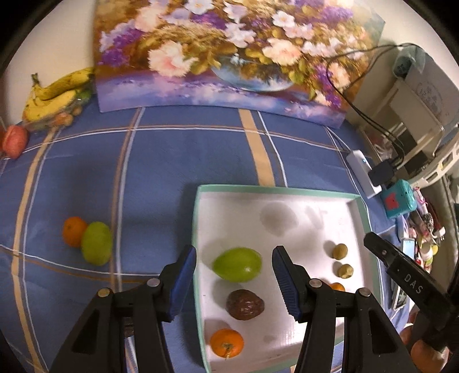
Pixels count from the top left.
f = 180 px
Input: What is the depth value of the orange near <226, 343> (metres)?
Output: 0.132 metres
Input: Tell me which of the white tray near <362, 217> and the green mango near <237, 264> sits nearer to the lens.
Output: the green mango
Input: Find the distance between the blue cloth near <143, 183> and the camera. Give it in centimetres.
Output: 21.0 centimetres
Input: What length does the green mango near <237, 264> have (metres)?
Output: 0.052 metres
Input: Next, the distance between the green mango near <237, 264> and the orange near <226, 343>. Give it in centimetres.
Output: 8.4 centimetres
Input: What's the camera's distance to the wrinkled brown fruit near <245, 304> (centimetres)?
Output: 15.3 centimetres
